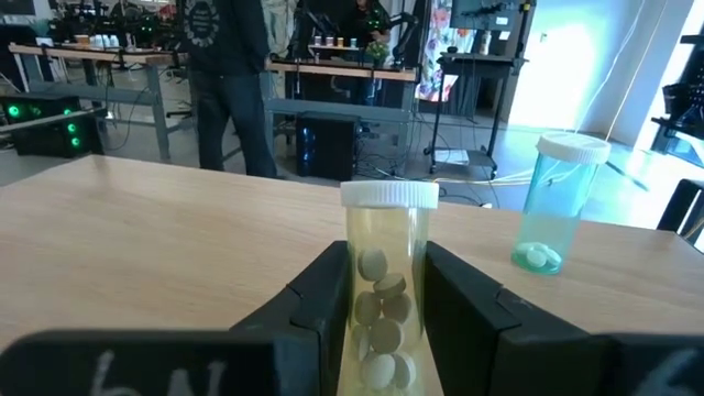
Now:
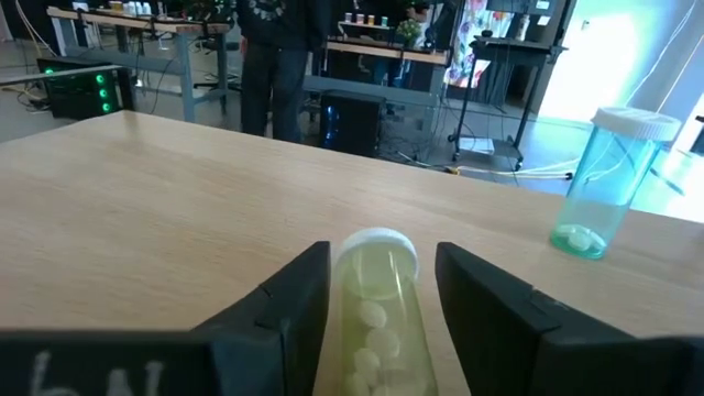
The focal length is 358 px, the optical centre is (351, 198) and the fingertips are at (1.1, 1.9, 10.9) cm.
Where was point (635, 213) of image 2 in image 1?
[586, 224]
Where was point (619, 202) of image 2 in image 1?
[570, 217]
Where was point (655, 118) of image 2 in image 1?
[590, 143]
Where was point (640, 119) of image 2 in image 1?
[576, 145]
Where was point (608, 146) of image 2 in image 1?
[555, 166]
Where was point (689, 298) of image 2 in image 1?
[636, 305]
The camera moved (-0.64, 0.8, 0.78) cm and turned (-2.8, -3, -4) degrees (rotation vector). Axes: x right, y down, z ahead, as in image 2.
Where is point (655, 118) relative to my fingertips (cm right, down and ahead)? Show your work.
Same point in image 1: (590, 143)
Lens distortion: small
Corrected for the turn = (590, 143) rotated by (2.8, 3, 4) degrees = (624, 141)
Shift in x = 624 − 655 = -31 px
Pixels from centre = 624 − 351 = 273 px
Depth = (focal length × move right − pixels from centre × move ahead) ÷ shift = (358 × (-0.64) − 273 × 0.78) ÷ (-31) = (-229.12 − 212.94) ÷ (-31) = -442.06 ÷ (-31) = 14.3 cm
Right of the camera ≈ 12.3 cm
Down from the camera ≈ -3.2 cm
From the fingertips = (right, down, depth) − fingertips = (12.3, -3.2, 14.3) − (1.1, 1.9, 10.9) = (11.2, -5.1, 3.4) cm
Between the fingers? no
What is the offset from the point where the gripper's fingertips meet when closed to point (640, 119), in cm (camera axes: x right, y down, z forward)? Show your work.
Same point in image 1: (576, 145)
Lens distortion: small, but the point shifts too little to triangulate reliably
Depth ≈ 13.3 cm
Right of the camera ≈ 10.9 cm
Down from the camera ≈ -3.0 cm
From the fingertips = (right, down, depth) − fingertips = (10.9, -3.0, 13.3) − (1.1, 1.9, 10.9) = (9.8, -4.9, 2.4) cm
Between the fingers? no
